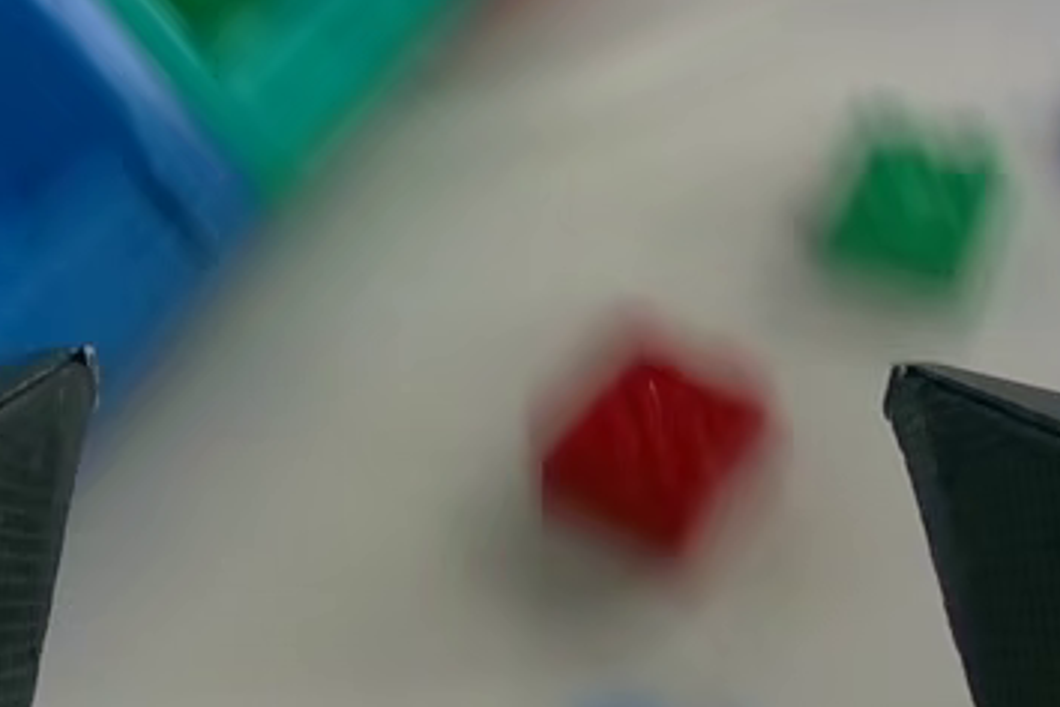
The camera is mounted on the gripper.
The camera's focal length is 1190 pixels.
[INFO] the red block width, estimated: 1.1 in
